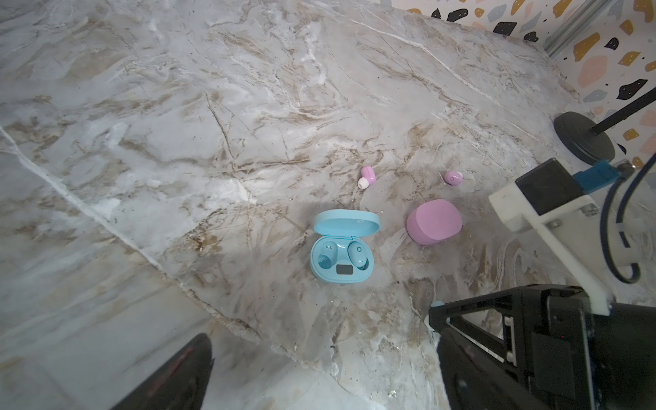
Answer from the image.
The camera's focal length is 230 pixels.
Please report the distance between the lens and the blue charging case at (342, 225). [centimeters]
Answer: 20.9 cm
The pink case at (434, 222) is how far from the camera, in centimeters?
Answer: 23.8 cm
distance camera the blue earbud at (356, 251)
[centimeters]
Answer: 20.6 cm
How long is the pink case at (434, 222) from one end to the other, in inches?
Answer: 2.4 in
